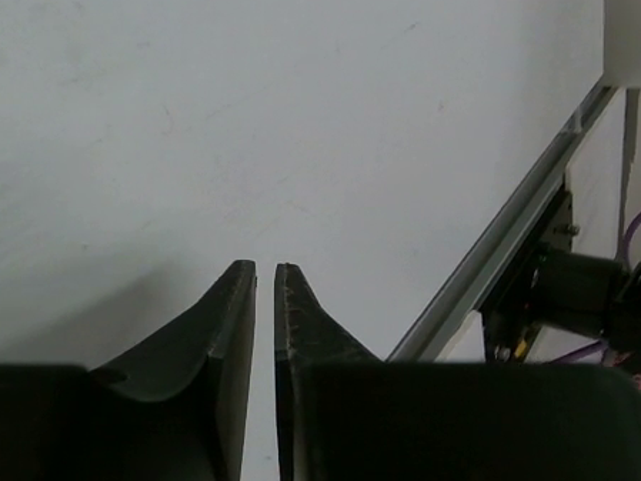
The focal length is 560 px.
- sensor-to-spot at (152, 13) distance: 15.5 cm
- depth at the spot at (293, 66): 20.7 cm
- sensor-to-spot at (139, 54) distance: 15.5 cm
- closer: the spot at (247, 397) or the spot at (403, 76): the spot at (247, 397)
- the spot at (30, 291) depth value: 14.3 cm
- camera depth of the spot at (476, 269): 38.3 cm
